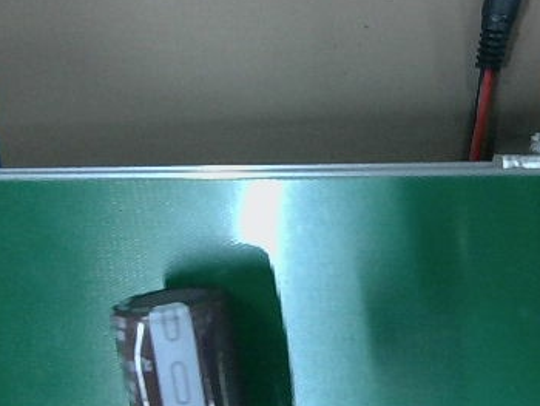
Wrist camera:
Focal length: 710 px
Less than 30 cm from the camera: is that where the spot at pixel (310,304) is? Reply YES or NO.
YES
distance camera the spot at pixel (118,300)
21.0 cm
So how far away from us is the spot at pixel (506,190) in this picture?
16.6 cm
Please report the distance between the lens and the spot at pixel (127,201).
20.5 cm
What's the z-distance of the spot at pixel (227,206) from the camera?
19.3 cm
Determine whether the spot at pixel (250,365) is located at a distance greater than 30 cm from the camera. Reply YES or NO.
NO
